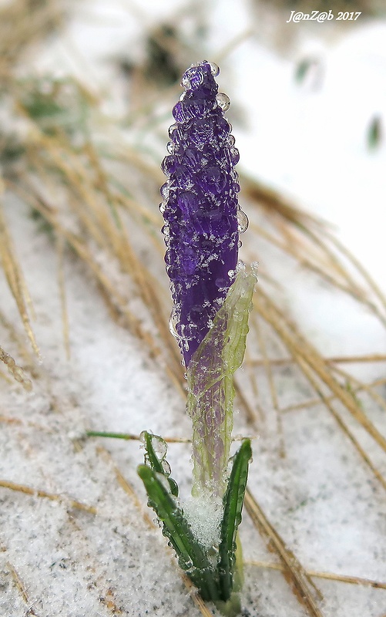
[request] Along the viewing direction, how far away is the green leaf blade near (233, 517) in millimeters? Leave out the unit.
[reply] 98
